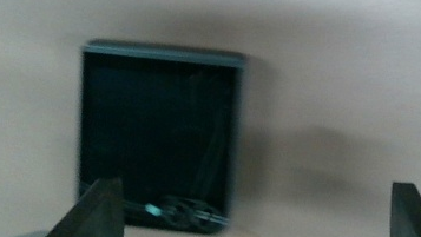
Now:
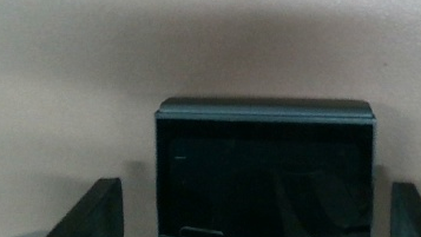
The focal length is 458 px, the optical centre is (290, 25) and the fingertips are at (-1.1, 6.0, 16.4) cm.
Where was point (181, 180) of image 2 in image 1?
[98, 98]
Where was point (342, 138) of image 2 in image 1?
[213, 73]
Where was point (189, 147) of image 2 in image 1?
[106, 77]
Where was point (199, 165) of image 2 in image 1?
[113, 91]
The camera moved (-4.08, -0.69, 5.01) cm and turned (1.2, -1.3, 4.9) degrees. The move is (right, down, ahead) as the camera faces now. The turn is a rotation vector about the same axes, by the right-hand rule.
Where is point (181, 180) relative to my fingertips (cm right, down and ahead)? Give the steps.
Match in image 1: (98, 98)
Lens distortion: small
With the camera's turn undone = (98, 98) rotated by (-1.2, 1.3, -4.9) degrees = (117, 123)
Shift in x = 117 - 181 = -64 px
Pixels from centre = 117 - 290 = -173 px
Depth = (focal length * move right - pixels from centre * move ahead) / shift = (458 * (-4.08) - (-173) * 5.01) / (-64) = (-1868.64 - (-866.73)) / (-64) = -1001.91 / (-64) = 15.7 cm
Right of the camera = (x - centre x) * depth / focal length = (181 - 290) * 15.7 / 458 = -3.7 cm
Down from the camera = (y - centre y) * depth / focal length = (180 - 25) * 15.7 / 458 = 5.3 cm
Offset = (right, down, depth) - fingertips = (-3.7, 5.3, 15.7) - (-1.1, 6.0, 16.4) = (-2.6, -0.7, -0.7) cm
Would the fingertips close on that exact spot? maybe
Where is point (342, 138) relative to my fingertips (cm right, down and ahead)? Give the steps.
Match in image 1: (213, 73)
Lens distortion: small
With the camera's turn undone = (213, 73) rotated by (-1.2, 1.3, -4.9) degrees = (228, 88)
Shift in x = 228 - 342 = -114 px
Pixels from centre = 228 - 290 = -62 px
Depth = (focal length * move right - pixels from centre * move ahead) / shift = (458 * (-4.08) - (-62) * 5.01) / (-114) = (-1868.64 - (-310.62)) / (-114) = -1558.02 / (-114) = 13.7 cm
Right of the camera = (x - centre x) * depth / focal length = (342 - 290) * 13.7 / 458 = 1.6 cm
Down from the camera = (y - centre y) * depth / focal length = (138 - 25) * 13.7 / 458 = 3.4 cm
Offset = (right, down, depth) - fingertips = (1.6, 3.4, 13.7) - (-1.1, 6.0, 16.4) = (2.7, -2.6, -2.7) cm
Would the fingertips close on that exact spot? no
